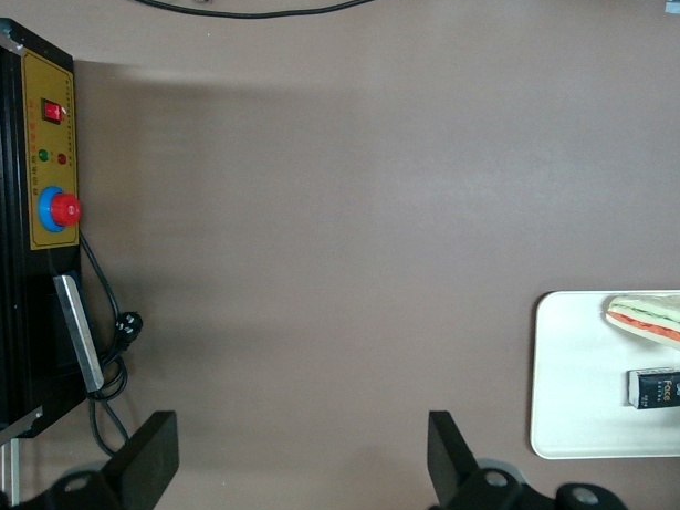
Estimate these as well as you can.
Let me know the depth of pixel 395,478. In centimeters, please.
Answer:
~61.6 centimeters
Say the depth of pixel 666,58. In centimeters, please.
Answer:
~56.9 centimeters
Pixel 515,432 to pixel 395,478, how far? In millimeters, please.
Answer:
~189 millimeters
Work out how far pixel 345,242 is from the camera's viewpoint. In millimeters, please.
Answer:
~580 millimeters
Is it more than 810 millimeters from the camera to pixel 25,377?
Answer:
No
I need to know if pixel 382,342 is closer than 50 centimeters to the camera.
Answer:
No
